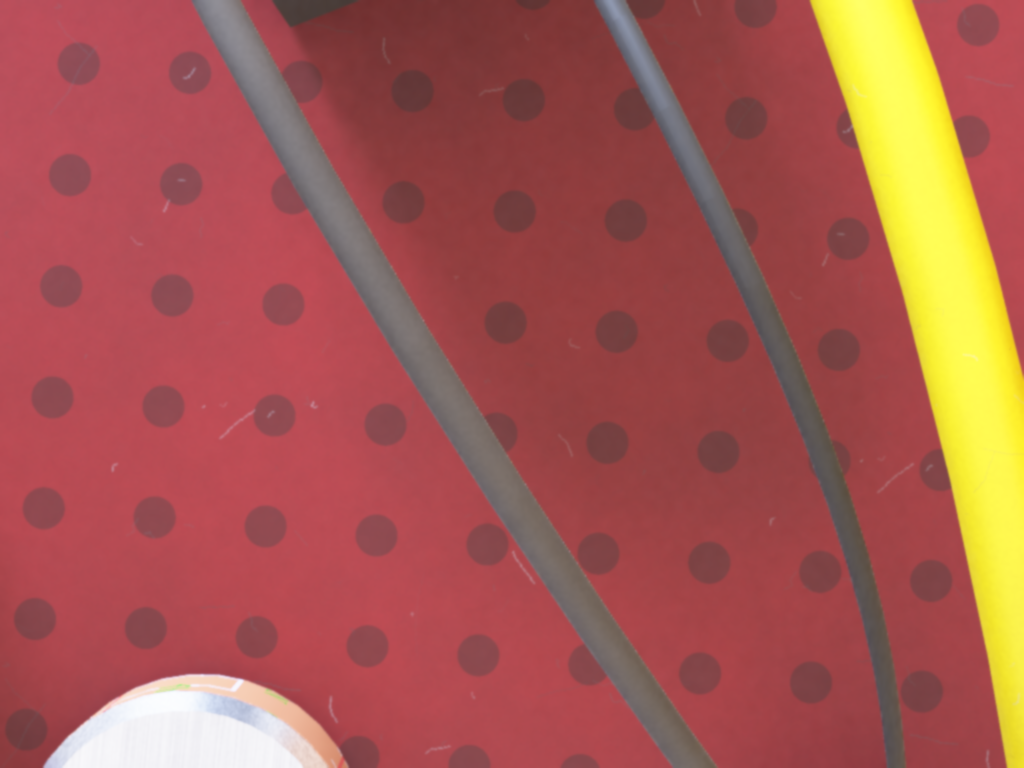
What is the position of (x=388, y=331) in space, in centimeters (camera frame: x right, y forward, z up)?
(-1.5, 25.3, 0.6)

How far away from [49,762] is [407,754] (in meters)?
0.093

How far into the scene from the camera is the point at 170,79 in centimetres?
53.8

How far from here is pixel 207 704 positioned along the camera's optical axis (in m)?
0.507

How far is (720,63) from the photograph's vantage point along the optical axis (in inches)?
21.19

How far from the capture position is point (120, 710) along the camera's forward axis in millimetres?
508

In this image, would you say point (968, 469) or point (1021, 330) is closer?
point (968, 469)

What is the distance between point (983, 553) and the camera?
26.8 centimetres

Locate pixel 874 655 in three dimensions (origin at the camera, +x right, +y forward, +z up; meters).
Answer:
(0.059, 0.334, -0.044)

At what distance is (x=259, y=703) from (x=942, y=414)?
0.285m

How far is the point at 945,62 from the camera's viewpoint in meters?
0.538

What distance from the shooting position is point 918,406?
0.539 m

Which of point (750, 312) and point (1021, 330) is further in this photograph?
point (1021, 330)

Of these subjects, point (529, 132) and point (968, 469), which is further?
point (529, 132)

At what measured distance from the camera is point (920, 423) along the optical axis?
0.539 m

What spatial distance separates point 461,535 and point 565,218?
0.088m

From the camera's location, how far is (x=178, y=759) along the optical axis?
1.659 ft

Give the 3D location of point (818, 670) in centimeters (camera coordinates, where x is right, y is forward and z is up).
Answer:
(8.1, 54.0, -7.5)

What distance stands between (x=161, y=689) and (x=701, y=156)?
11.76 inches

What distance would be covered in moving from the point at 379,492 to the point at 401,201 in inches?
3.01

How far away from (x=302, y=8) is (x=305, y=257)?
0.065 m
